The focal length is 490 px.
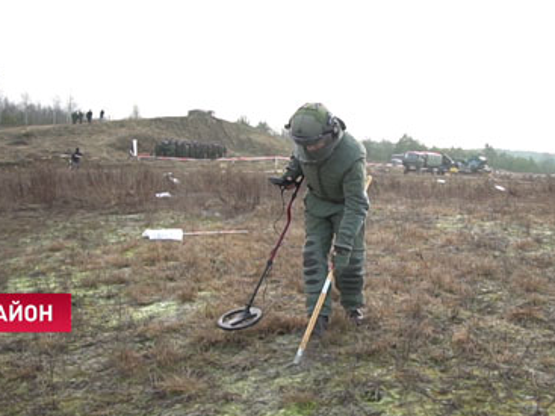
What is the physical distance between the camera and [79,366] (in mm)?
4533

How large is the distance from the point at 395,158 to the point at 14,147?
30080 mm

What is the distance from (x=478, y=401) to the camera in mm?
3282

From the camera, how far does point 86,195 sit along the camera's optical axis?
586 inches

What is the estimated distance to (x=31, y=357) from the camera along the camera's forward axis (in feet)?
15.8

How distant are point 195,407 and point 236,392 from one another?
296 mm

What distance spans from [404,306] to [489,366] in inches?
61.3

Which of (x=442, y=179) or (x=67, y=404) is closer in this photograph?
(x=67, y=404)

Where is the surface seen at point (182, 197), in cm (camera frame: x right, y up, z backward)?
(-245, 32, -1500)

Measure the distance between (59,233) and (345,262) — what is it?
7736mm

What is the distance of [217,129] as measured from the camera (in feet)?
173

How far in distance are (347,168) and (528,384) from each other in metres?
2.38

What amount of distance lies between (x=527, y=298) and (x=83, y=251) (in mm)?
6777

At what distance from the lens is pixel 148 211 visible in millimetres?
13455

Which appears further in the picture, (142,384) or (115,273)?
(115,273)

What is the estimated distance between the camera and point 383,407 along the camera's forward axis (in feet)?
10.9

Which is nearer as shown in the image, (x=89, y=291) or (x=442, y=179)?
(x=89, y=291)

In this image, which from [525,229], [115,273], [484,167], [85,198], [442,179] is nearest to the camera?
[115,273]

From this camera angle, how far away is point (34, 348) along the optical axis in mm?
5069

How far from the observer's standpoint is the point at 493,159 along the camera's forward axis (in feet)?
220

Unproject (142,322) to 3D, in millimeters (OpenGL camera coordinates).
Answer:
(-1241, -1144, -5470)

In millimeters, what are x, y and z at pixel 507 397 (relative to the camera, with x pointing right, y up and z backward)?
(1667, -1384, -3293)

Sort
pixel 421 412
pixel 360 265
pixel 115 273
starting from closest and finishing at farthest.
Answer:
pixel 421 412
pixel 360 265
pixel 115 273
